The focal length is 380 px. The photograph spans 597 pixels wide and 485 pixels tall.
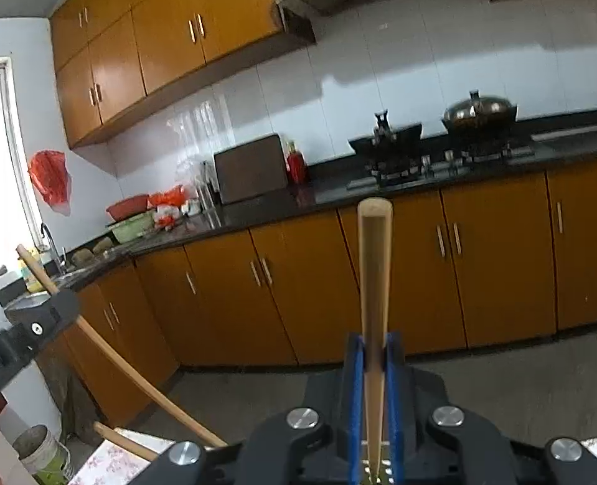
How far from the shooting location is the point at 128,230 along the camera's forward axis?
217.4 cm

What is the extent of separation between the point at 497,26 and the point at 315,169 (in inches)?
45.92

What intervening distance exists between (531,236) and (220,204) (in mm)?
1639

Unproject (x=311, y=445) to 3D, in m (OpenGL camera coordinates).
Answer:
(0.001, -0.044, -0.074)

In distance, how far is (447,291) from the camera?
134.4 centimetres

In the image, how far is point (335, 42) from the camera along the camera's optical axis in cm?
171.7

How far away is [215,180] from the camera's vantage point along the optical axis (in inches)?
85.66

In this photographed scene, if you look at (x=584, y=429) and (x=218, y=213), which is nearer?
(x=584, y=429)

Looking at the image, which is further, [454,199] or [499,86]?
[499,86]

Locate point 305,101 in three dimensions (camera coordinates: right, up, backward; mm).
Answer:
(19, 720, -1870)

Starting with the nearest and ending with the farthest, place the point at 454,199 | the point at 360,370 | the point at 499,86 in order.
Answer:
1. the point at 360,370
2. the point at 454,199
3. the point at 499,86

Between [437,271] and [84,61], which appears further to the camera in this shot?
[84,61]

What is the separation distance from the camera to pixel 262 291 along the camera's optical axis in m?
1.628

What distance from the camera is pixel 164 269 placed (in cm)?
180.1

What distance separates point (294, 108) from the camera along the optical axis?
6.238 feet

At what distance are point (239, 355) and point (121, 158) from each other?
5.318ft

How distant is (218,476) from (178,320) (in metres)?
1.943

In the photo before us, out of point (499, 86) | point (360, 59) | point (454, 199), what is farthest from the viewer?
point (360, 59)

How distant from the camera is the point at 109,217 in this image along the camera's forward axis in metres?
2.392

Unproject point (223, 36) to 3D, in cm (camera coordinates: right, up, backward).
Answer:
(-37.3, 91.3, -152.5)

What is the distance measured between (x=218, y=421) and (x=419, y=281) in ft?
3.505

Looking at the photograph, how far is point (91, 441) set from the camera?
5.238 feet

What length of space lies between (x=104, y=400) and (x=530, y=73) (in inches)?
98.21
